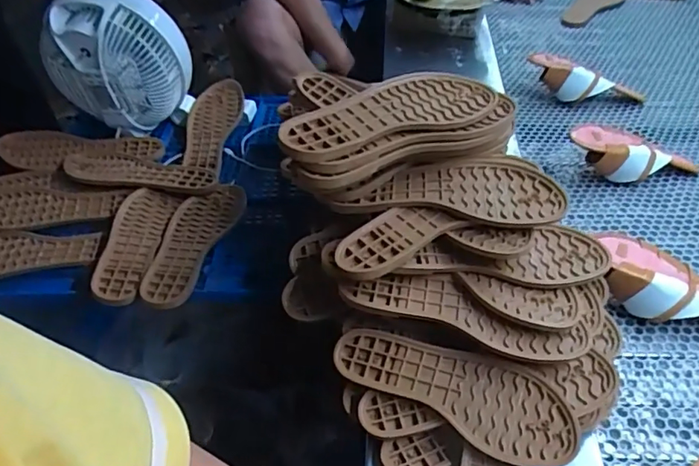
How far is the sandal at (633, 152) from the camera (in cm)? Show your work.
Edges: (569, 132), (697, 174)
Physical size ~ 21.7 cm
Size in the image = sqrt((697 - 569)**2 + (174 - 132)**2) = 135 px
Focal length ~ 530 px
Depth = focal length * physical size / size in the image = 530 * 21.7 / 135 = 85.2 cm
